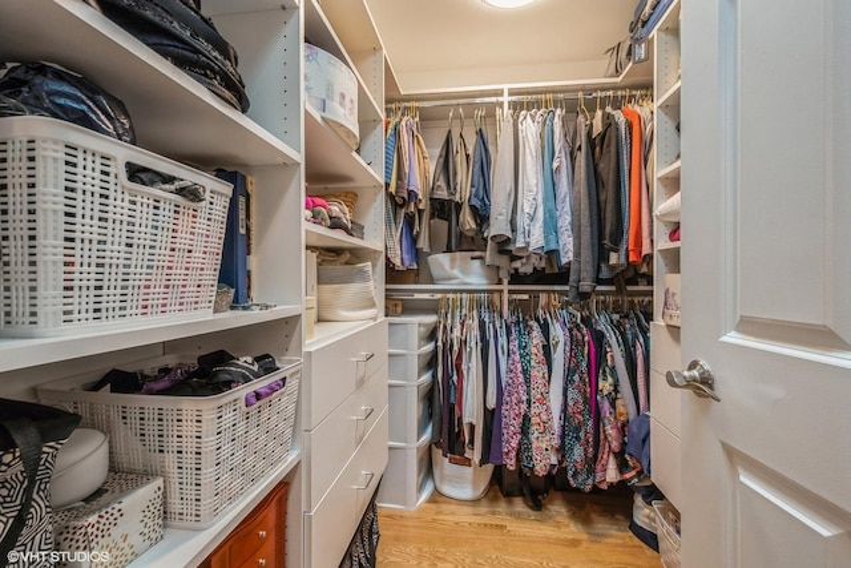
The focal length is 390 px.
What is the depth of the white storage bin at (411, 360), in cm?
182.0
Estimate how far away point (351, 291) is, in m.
1.334
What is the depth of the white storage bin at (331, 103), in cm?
97.8
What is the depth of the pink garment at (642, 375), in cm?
168.0
